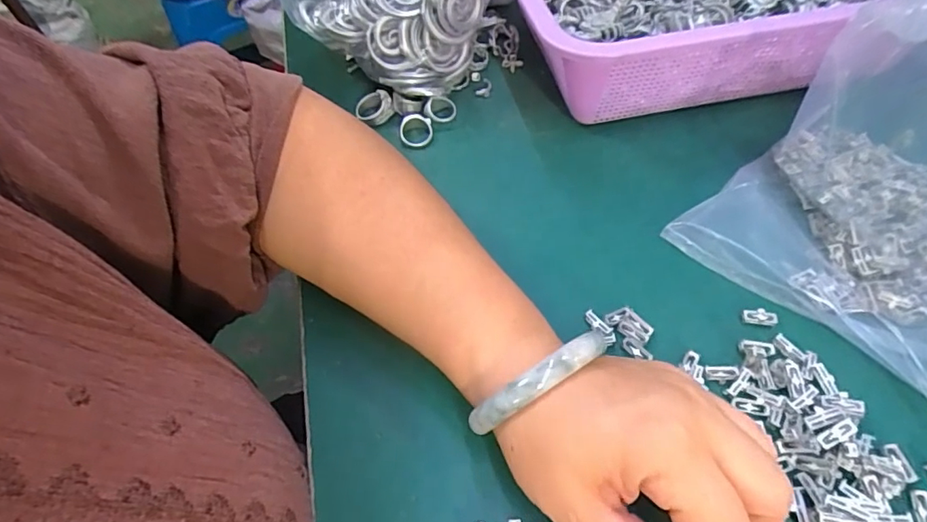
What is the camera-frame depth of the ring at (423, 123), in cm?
37.1
